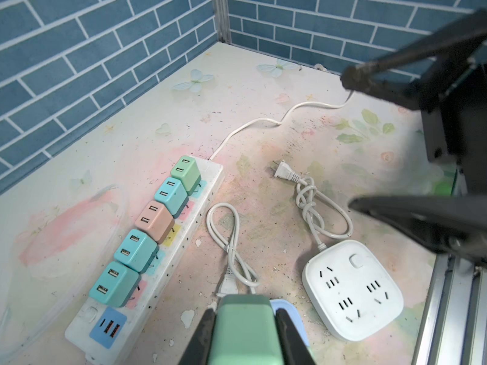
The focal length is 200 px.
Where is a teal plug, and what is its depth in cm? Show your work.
Location: (137, 250)
Opposite edges: (122, 241), (152, 259)
Size in pixels = √((152 - 122)² + (259 - 241)²) = 35 px
True size ≈ 4.4 cm
Distance = focal length · true size / size in pixels = 200 · 4.4 / 35 = 25.1 cm
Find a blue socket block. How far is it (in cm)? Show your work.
Location: (108, 326)
Opposite edges: (98, 320), (118, 333)
Size in pixels = √((118 - 98)² + (333 - 320)²) = 24 px
True size ≈ 3.1 cm
Distance = focal length · true size / size in pixels = 200 · 3.1 / 24 = 25.8 cm
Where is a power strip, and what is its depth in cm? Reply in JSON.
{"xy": [108, 351], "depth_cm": 24.2}
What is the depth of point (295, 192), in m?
0.370
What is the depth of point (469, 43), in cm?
13.0
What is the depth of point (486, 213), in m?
0.101
